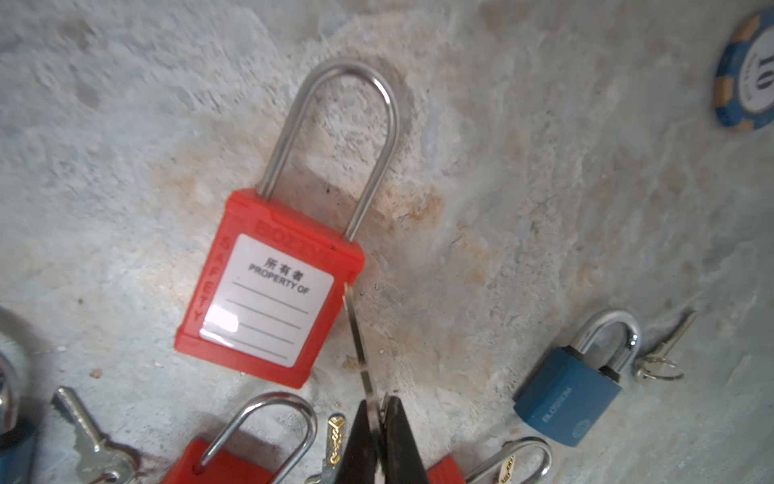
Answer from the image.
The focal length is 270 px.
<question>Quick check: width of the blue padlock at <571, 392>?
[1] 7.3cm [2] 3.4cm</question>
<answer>[2]</answer>
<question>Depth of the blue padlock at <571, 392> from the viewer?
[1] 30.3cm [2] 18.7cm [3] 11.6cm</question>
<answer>[3]</answer>
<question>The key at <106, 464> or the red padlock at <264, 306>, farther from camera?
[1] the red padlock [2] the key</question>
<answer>[2]</answer>
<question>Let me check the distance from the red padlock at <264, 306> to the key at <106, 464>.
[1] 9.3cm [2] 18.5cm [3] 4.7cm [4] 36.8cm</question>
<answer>[1]</answer>
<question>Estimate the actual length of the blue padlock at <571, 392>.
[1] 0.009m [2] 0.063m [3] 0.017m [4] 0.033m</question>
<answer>[2]</answer>
